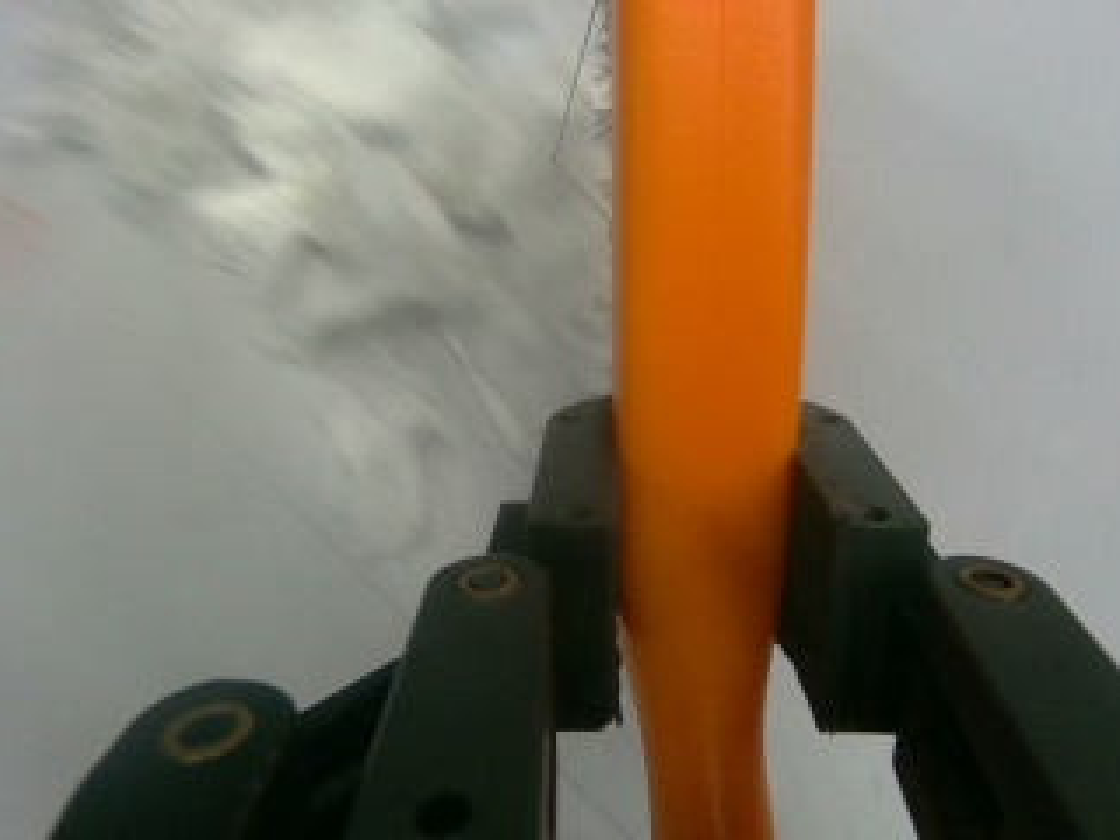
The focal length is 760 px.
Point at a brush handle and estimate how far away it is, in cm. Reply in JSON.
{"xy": [712, 57], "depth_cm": 8.0}
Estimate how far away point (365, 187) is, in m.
0.20
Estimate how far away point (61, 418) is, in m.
0.19
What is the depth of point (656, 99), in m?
0.08
